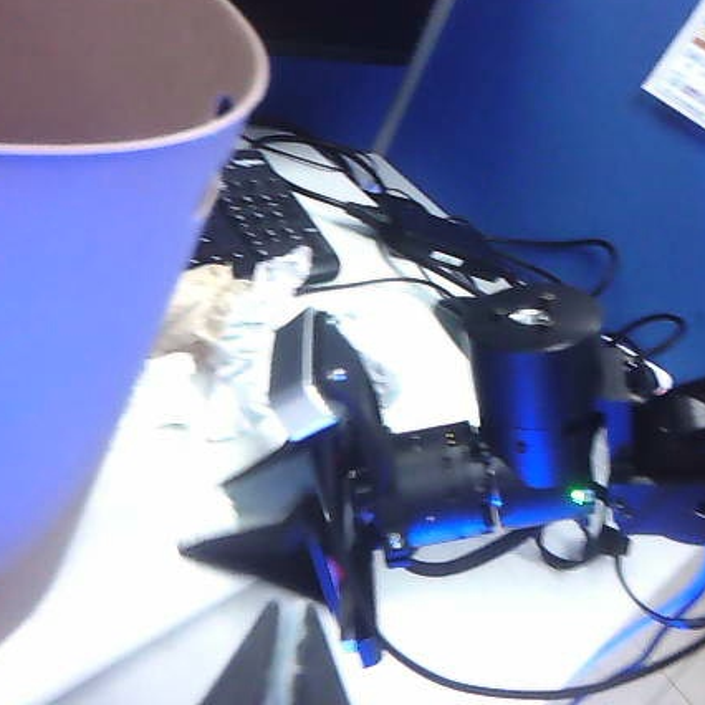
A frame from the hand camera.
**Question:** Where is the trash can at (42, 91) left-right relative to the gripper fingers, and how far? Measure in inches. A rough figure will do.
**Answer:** left by 5 in

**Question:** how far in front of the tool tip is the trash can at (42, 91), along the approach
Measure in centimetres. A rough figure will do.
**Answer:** 24 cm

